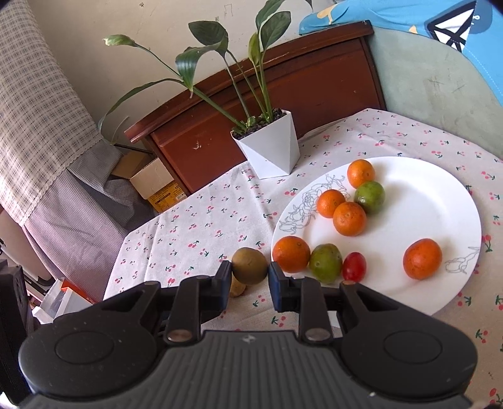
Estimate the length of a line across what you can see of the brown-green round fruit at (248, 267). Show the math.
Physical span ≈ 2.3 cm
Edge pixels: (247, 285), (251, 248)
Apparent span = sqrt((251 - 247)^2 + (285 - 248)^2) = 37 px
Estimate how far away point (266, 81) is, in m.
0.348
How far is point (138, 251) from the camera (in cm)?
37.2
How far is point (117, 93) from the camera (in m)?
0.651
